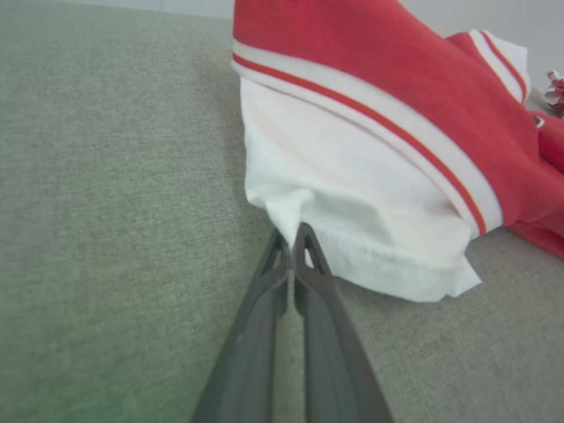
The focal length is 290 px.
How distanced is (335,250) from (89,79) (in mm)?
144

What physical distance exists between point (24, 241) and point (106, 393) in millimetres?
55

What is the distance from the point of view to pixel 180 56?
0.18m

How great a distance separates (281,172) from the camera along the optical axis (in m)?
0.11

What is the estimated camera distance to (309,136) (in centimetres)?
12.4

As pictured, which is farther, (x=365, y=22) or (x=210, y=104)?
(x=210, y=104)

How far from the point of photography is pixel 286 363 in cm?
8.9

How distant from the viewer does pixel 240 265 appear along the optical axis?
10.4cm

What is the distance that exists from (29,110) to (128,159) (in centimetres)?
5.0

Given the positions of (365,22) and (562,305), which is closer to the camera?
(365,22)

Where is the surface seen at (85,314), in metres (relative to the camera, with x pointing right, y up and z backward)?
(-0.058, -0.030, -0.082)

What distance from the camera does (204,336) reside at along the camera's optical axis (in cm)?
8.8

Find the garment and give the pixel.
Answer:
[370, 194]

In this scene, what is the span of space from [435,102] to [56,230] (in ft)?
0.50

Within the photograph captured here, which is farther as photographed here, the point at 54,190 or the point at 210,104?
the point at 210,104

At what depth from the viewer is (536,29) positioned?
0.68 m

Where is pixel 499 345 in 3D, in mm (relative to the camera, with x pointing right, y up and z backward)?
(98, -60, -120)

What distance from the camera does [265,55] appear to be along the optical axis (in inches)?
5.12
